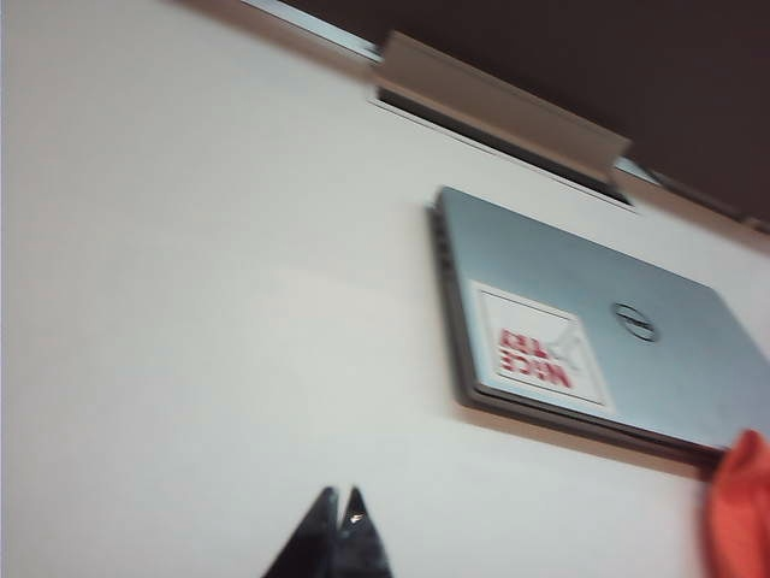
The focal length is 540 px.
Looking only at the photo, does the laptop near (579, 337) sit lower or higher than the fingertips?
Higher
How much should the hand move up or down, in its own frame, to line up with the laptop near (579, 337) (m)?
Down 0.13 meters
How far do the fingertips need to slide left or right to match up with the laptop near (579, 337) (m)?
Right 0.13 meters
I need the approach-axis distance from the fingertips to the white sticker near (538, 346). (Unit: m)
0.23 meters
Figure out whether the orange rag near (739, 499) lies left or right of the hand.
Right
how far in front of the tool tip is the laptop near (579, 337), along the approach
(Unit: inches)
10 inches
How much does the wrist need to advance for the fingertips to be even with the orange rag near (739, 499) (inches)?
7 inches
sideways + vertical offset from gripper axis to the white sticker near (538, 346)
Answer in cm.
Right 10 centimeters, down 12 centimeters
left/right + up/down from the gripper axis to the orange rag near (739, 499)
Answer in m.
Right 0.22 meters, down 0.20 meters
